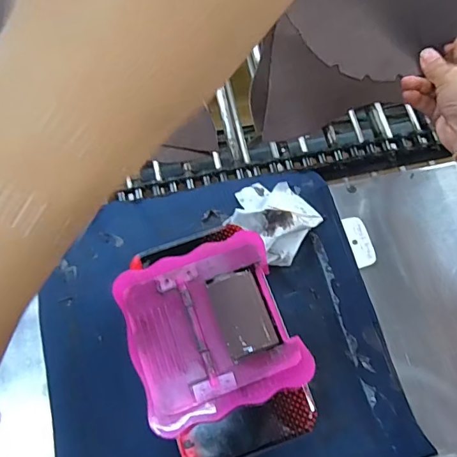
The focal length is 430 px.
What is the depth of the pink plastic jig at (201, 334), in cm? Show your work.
Endpoints: (137, 255), (203, 423)
Real size ≈ 11.7 cm
Size in pixels = √((203 - 137)² + (423 - 255)²) = 180 px
Depth = focal length · real size / size in pixels = 430 · 11.7 / 180 = 27.9 cm
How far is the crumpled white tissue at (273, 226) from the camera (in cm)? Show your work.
Endpoints: (235, 192), (299, 247)
Real size ≈ 8.1 cm
Size in pixels = √((299 - 235)² + (247 - 192)²) = 84 px
Depth = focal length · real size / size in pixels = 430 · 8.1 / 84 = 41.5 cm
